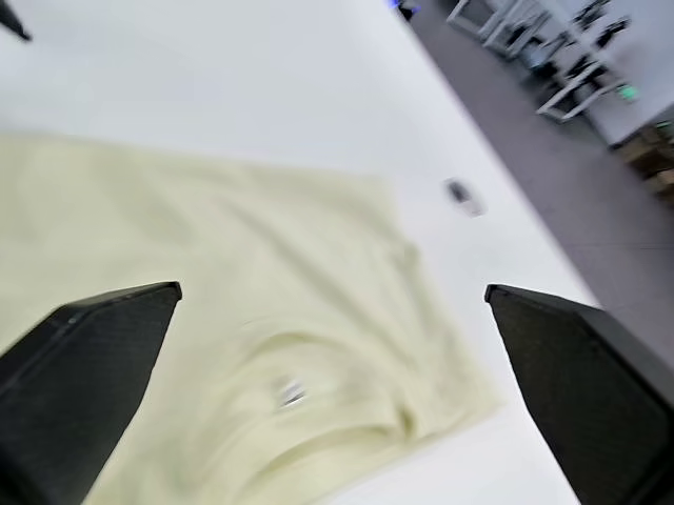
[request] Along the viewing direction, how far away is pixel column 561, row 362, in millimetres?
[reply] 67 mm.
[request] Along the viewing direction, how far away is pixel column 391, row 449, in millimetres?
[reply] 204 mm.
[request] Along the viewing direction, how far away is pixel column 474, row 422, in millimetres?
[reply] 244 mm.
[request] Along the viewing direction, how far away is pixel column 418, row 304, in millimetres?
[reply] 276 mm.
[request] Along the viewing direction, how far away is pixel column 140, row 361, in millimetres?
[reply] 81 mm.
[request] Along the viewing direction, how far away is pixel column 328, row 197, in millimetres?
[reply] 286 mm.
